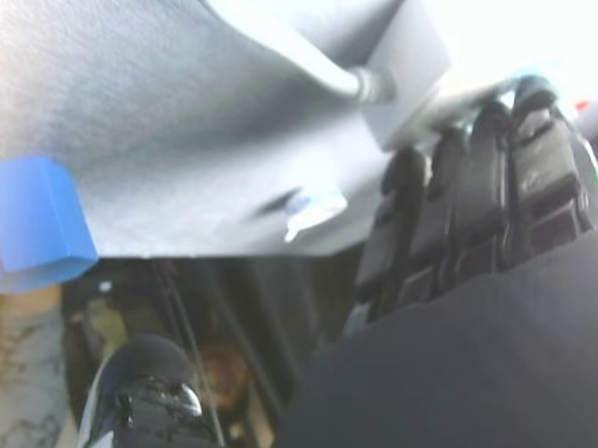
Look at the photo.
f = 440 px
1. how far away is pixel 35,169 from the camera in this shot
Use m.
0.164 metres
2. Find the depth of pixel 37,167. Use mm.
164 millimetres
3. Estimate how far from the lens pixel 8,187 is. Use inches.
6.3 inches
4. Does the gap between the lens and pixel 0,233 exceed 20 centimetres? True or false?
false
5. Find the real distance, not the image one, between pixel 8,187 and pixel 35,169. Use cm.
1.0 centimetres
